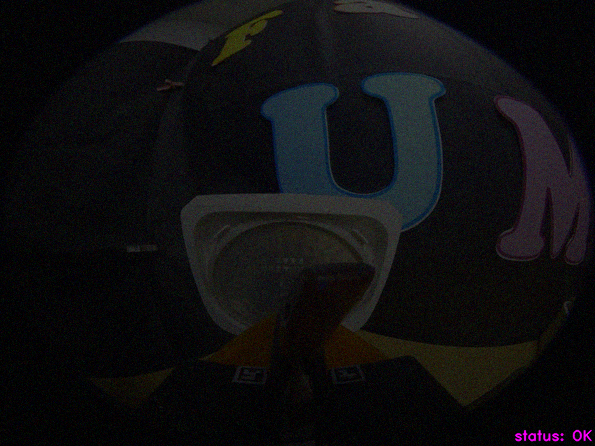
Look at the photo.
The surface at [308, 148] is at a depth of 30.4 cm.
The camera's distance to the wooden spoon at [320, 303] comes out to 6.3 cm.
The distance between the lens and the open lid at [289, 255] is 19.8 cm.
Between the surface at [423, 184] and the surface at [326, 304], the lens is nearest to the surface at [326, 304].
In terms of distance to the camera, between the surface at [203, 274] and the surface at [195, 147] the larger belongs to the surface at [195, 147].
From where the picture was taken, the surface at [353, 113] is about 25.0 cm away.
